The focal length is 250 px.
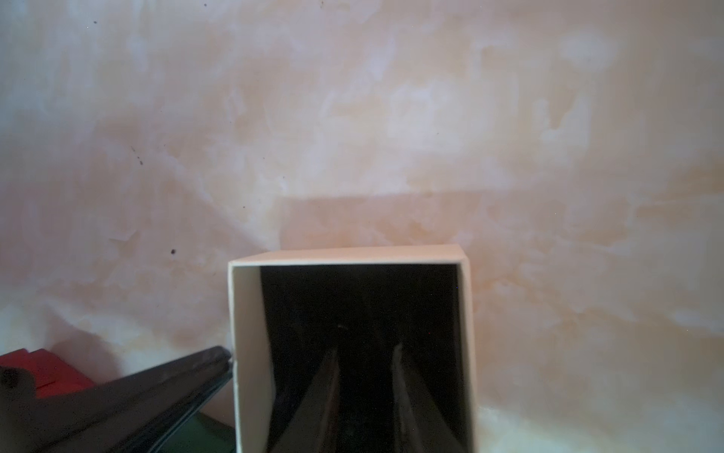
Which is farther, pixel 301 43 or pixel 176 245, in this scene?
pixel 176 245

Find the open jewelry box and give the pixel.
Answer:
(249, 333)

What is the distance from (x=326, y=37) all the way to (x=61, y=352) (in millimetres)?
252

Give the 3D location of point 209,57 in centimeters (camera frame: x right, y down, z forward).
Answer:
(-8.4, -8.2, 13.8)

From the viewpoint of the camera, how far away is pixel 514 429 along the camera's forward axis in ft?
0.32

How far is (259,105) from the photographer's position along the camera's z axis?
0.13 m

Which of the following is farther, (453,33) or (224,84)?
(224,84)

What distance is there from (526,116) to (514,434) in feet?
0.38

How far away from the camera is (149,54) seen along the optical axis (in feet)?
0.49

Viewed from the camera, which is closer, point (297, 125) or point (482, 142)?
point (482, 142)

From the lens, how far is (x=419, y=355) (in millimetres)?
104

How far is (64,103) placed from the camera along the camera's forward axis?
170 millimetres

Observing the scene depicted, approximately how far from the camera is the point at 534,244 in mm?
97

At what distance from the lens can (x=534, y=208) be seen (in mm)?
97

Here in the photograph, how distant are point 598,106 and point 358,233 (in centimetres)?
10.1

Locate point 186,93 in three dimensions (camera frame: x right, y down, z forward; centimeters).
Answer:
(-9.9, -6.6, 14.2)

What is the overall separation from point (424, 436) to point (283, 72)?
0.473 feet

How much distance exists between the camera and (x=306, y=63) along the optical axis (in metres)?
0.12
